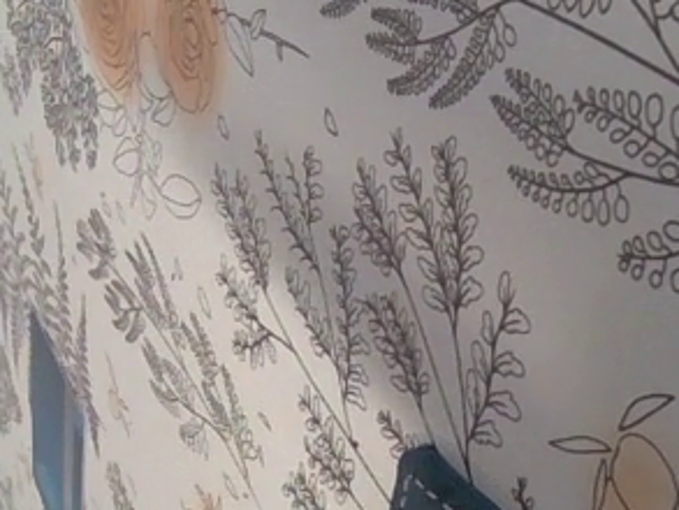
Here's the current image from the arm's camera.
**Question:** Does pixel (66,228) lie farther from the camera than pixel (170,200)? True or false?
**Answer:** True

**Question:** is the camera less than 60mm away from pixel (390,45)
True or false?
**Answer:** False

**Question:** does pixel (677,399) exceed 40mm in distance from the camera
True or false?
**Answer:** True

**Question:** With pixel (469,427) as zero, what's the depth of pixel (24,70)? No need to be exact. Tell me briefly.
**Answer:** Roughly 165mm farther from the camera.

